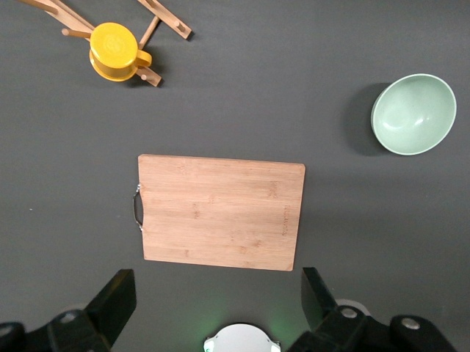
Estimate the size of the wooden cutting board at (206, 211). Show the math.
Physical size: about 32.4 cm
Edges: (143, 207), (299, 217)
Apparent size = sqrt((299 - 143)^2 + (217 - 207)^2) = 156 px
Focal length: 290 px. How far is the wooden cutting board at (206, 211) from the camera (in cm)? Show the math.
Depth = focal length * physical size / apparent size = 290 * 32.4 / 156 = 60.2 cm
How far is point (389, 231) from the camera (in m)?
0.593
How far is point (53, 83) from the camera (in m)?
0.547
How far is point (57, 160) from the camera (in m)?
0.590
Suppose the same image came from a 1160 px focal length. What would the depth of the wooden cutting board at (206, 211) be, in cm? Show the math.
Depth = focal length * physical size / apparent size = 1160 * 32.4 / 156 = 240.9 cm
